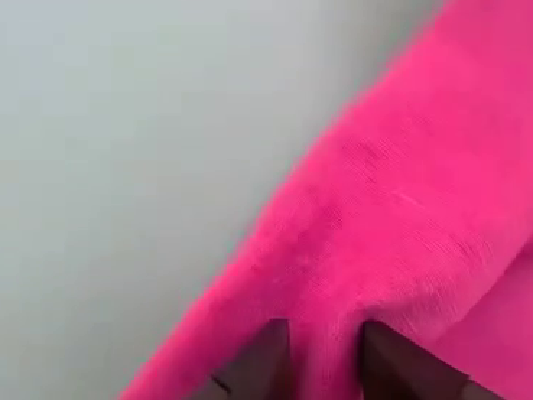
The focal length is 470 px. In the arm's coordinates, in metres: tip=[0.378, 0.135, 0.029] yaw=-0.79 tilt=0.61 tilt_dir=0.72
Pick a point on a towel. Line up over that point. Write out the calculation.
Towel: at (319, 324)
Where the gripper would land: (320, 340)
Offset right in the image ≈ -0.001 m
Offset up in the image ≈ 0.004 m
Image right, in the arm's axes = (cos(yaw), sin(yaw)) = (cos(-0.79), sin(-0.79)) = (0.704, -0.710)
Image up, in the arm's axes = (-sin(yaw), cos(yaw)) = (0.710, 0.704)
Move = offset right · image right + offset up · image up = -0.001 · (0.704, -0.710) + 0.004 · (0.710, 0.704) = (0.002, 0.004) m
New position = tip + move = (0.378, 0.135) + (0.002, 0.004) = (0.380, 0.139) m
Length of the move = √(0.002² + 0.004²) = 0.004 m
Already lined up (within 0.02 m)? 0.004 < 0.02, so yes
